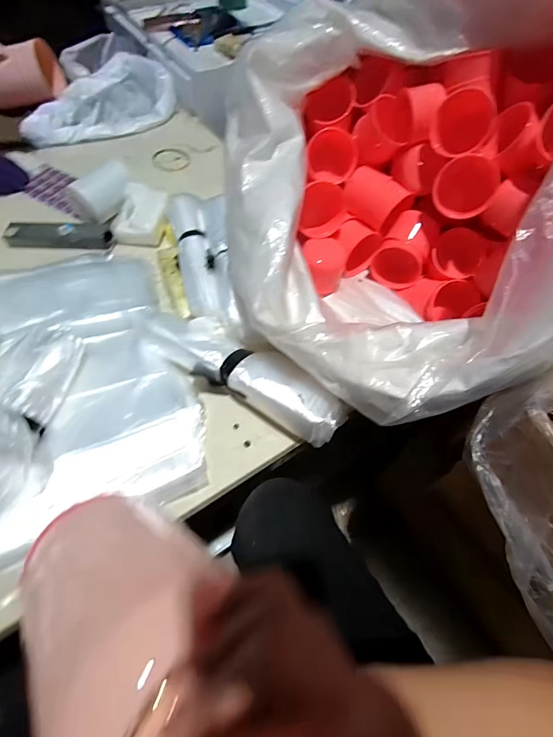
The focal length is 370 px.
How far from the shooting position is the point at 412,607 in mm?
948

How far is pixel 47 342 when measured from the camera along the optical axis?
20.09 inches

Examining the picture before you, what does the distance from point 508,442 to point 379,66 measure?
62.0 centimetres

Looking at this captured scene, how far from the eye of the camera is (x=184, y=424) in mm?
515

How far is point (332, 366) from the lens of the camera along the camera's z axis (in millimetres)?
444

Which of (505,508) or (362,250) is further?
(362,250)

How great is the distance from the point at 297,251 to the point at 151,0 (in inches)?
45.88

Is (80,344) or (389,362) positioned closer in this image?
(389,362)

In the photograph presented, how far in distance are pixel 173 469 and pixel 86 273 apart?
0.39 meters

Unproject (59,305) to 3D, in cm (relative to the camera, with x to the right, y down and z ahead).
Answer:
(-35.3, -10.2, 60.7)

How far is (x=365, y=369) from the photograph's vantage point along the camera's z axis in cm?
45.5

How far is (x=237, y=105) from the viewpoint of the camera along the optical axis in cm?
54.1

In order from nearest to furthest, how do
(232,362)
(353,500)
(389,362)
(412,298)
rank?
1. (389,362)
2. (232,362)
3. (412,298)
4. (353,500)

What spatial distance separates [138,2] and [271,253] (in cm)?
119.1

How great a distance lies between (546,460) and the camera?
35.5cm

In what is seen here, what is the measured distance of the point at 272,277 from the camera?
0.48 m

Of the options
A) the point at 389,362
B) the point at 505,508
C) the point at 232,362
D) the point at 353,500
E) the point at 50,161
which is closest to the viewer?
the point at 505,508

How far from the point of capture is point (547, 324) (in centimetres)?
37.9

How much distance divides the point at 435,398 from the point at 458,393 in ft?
0.08

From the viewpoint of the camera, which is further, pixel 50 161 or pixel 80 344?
pixel 50 161

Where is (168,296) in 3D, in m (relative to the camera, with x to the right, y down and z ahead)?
(-0.192, -0.128, 0.664)

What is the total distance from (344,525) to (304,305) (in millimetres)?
727

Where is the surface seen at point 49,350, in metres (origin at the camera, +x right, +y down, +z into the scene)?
(-0.310, -0.025, 0.510)
